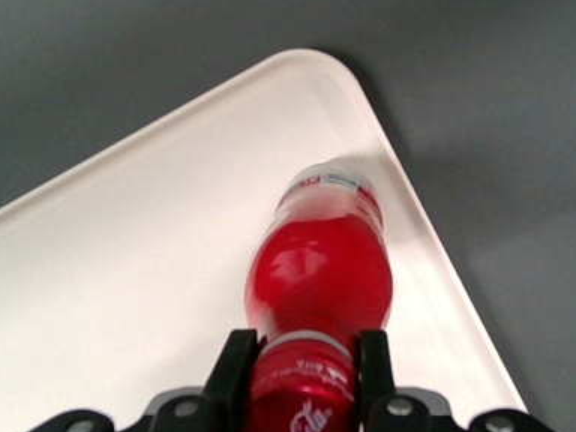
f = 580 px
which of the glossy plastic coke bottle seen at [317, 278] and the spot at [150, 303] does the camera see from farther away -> spot at [150, 303]
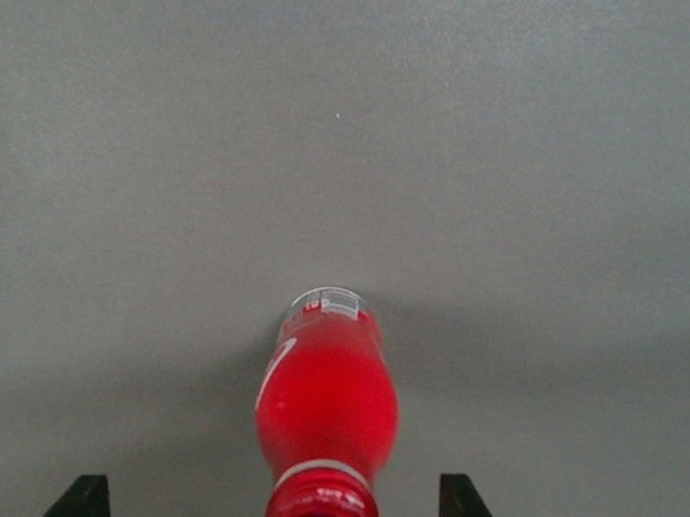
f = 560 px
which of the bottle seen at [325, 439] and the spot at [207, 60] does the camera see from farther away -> spot at [207, 60]
